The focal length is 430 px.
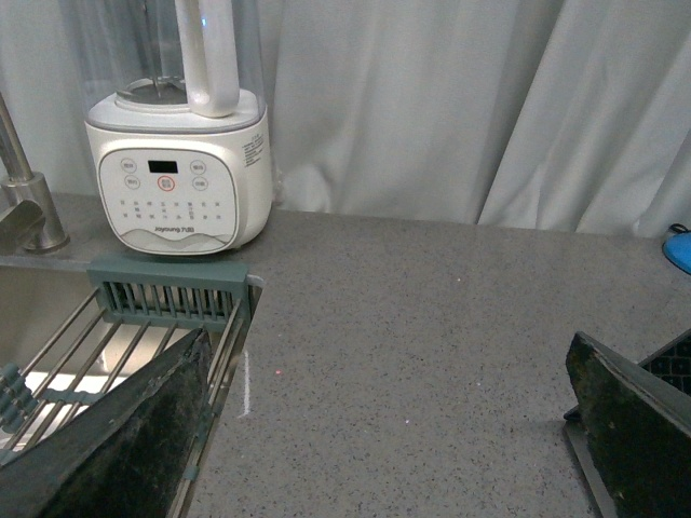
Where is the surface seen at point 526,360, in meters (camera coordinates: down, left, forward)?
(0.100, -0.189, 0.447)

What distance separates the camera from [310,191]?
70.3 centimetres

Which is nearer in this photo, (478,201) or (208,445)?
(208,445)

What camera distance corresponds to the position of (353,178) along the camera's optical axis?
0.67 metres

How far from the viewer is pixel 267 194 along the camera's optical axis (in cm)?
58.0

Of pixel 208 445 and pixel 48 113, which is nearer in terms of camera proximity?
pixel 208 445

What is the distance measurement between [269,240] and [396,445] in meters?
0.35

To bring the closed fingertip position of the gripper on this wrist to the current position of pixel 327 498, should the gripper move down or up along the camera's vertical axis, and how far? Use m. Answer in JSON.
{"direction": "down", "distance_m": 0.153}

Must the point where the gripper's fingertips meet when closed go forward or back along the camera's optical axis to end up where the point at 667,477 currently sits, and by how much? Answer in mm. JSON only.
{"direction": "back", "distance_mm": 31}

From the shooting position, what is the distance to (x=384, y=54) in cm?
57.1

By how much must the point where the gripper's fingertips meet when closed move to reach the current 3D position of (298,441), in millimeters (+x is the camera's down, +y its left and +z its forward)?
(127, 49, 251)

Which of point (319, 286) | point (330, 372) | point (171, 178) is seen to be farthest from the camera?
point (319, 286)

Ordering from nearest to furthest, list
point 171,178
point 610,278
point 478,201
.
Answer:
1. point 171,178
2. point 610,278
3. point 478,201

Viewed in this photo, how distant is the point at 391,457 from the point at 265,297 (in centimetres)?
23.9

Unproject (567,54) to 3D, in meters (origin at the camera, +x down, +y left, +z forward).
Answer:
(-0.270, -0.284, 0.547)

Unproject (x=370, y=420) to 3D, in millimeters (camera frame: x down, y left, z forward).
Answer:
(135, -22, 374)

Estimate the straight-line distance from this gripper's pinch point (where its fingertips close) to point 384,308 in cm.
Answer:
40.5

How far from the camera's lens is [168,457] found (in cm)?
8.1

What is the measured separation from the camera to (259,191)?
549mm

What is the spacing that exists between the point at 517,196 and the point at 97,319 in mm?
621

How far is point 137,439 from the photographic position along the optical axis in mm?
70

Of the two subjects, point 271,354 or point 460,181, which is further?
point 460,181

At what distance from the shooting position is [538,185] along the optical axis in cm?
66.7

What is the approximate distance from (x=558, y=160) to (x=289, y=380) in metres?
0.52

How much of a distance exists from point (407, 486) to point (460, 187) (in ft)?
1.50

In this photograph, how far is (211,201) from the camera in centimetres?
49.7

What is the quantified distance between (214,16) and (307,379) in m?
0.37
